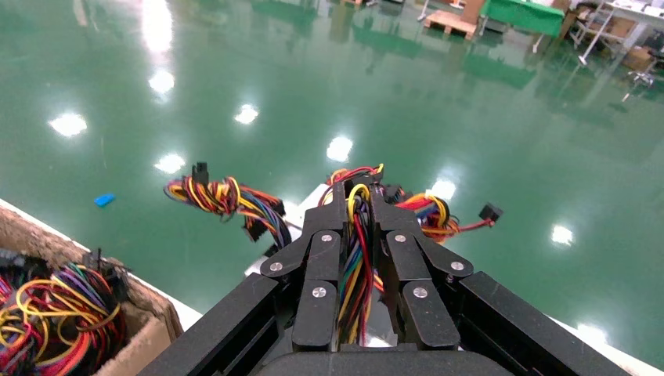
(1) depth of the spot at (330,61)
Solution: 352.2 cm
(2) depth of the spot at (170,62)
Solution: 275.0 cm
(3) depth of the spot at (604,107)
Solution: 419.5 cm
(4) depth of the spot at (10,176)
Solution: 156.0 cm
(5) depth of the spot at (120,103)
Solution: 217.9 cm
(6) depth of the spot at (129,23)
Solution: 313.8 cm
